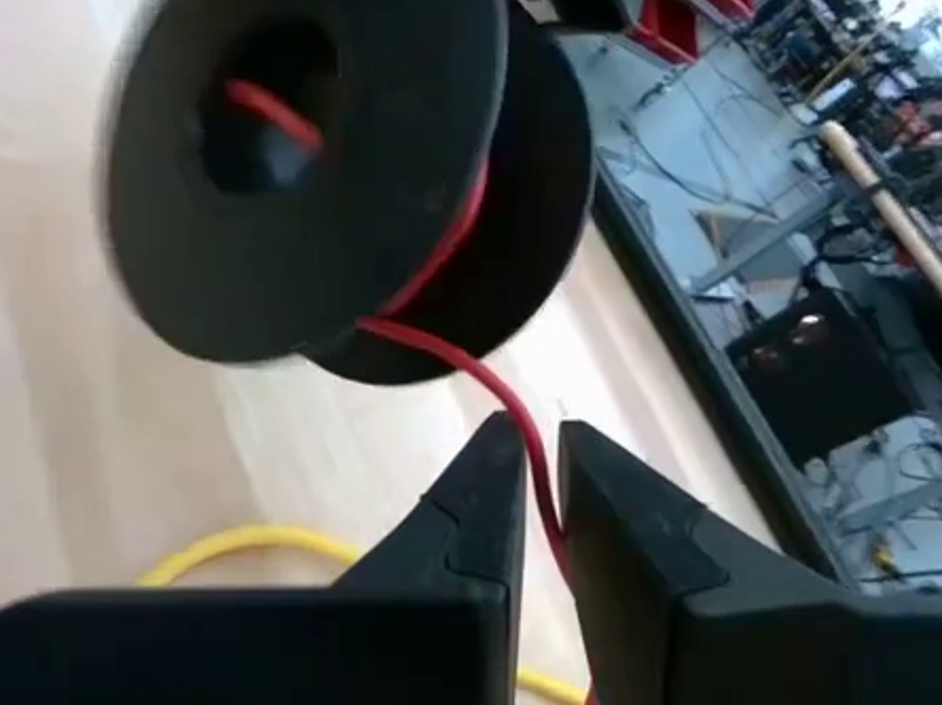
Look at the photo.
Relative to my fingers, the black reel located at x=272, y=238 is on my left.
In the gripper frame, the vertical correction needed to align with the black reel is 0.04 meters up.
